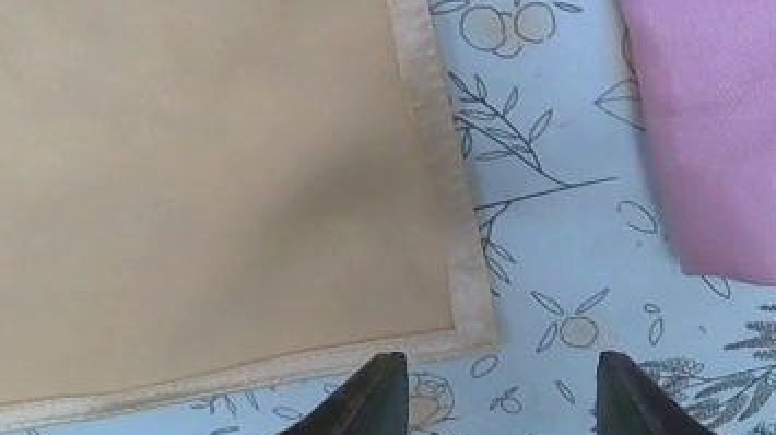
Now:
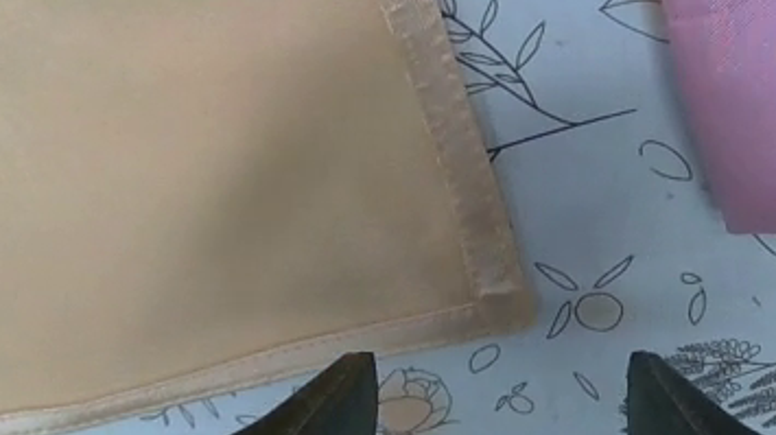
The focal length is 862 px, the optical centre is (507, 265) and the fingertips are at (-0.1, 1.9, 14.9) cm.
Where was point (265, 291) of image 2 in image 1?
[287, 305]
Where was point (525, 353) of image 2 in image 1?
[518, 363]
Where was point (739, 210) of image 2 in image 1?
[692, 258]
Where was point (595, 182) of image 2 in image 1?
[582, 230]
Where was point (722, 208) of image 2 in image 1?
[679, 255]
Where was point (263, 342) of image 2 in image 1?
[281, 349]
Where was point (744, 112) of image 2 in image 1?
[698, 185]
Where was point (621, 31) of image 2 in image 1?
[610, 119]
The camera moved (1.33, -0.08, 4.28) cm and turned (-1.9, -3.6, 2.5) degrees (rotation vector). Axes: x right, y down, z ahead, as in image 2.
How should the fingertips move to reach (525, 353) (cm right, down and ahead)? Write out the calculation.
Match in image 1: (518, 363)
Lens distortion: small
With the camera's turn undone = (518, 363) rotated by (1.9, 3.6, -2.5) degrees = (576, 333)
Disparity in x = 576 - 525 = 51 px
Pixels from centre = 576 - 507 = 69 px
Depth = (focal length × move right - pixels from centre × move ahead) / disparity = (862 × 1.33 - 69 × 4.28) / 51 = (1146.46 - 295.32) / 51 = 851.14 / 51 = 16.7 cm
Right of the camera = (x - centre x) × depth / focal length = (525 - 507) × 16.7 / 862 = 0.3 cm
Down from the camera = (y - centre y) × depth / focal length = (353 - 265) × 16.7 / 862 = 1.7 cm
Offset = (right, down, depth) - fingertips = (0.3, 1.7, 16.7) - (-0.1, 1.9, 14.9) = (0.4, -0.2, 1.8) cm
Would the fingertips close on that exact spot? maybe
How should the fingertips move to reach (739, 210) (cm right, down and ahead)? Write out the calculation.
Match in image 1: (692, 258)
Lens distortion: small, but the point shifts too little to triangulate reliably
Depth by eye ≈ 14.1 cm
Right of the camera = (x - centre x) × depth / focal length = (739 - 507) × 14.1 / 862 = 3.8 cm
Down from the camera = (y - centre y) × depth / focal length = (210 - 265) × 14.1 / 862 = -0.9 cm
Offset = (right, down, depth) - fingertips = (3.8, -0.9, 14.1) - (-0.1, 1.9, 14.9) = (3.9, -2.8, -0.8) cm
Would the fingertips close on that exact spot? no
